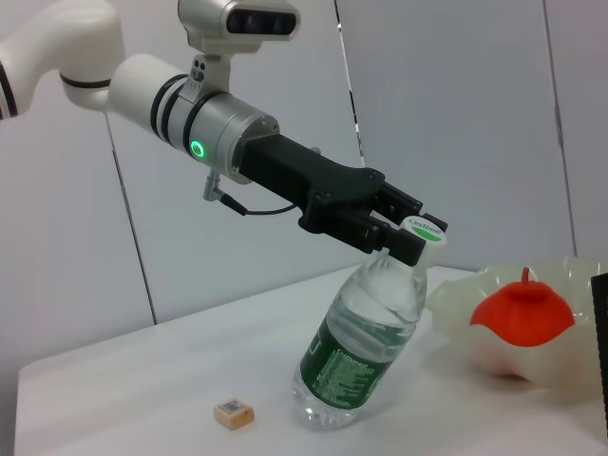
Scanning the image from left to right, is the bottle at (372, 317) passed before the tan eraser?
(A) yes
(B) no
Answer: (B) no
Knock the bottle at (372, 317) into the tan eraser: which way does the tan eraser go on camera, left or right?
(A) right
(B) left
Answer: (B) left
